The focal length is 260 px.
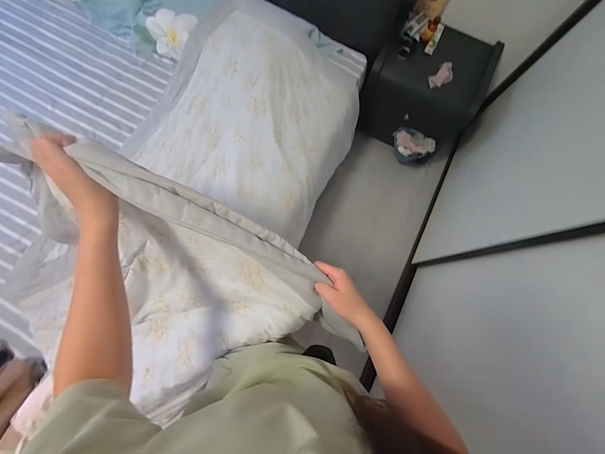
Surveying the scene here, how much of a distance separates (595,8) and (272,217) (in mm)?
1336

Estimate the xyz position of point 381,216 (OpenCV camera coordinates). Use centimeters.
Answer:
(47.7, -6.4, 157.3)

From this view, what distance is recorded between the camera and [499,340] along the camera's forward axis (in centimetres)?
70.2

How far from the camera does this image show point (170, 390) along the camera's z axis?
0.57 m

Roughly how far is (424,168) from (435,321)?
0.90 meters

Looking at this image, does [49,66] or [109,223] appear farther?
[49,66]

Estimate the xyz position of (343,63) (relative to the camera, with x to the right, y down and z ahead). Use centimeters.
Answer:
(17.0, -66.9, 106.4)

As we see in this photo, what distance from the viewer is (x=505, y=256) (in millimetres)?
757

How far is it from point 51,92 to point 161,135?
50.0 centimetres

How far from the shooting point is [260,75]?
92.1cm

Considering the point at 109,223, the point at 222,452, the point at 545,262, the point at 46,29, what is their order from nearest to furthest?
the point at 222,452
the point at 109,223
the point at 545,262
the point at 46,29

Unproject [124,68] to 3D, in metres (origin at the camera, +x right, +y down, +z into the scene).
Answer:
(-0.715, -0.639, 1.046)

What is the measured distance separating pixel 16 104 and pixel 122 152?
1.639 feet

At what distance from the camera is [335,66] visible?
1.04 meters

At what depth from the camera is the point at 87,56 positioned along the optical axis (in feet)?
3.44

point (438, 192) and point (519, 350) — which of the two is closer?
point (519, 350)

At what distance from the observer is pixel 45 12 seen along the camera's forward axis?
43.62 inches

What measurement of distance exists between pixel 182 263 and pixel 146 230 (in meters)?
0.10

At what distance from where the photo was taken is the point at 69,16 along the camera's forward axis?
109.9cm

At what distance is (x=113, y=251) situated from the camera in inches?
14.22

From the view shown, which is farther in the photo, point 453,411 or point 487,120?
point 487,120

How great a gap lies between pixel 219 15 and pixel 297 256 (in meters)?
1.06

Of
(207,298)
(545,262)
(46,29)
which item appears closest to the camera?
(207,298)
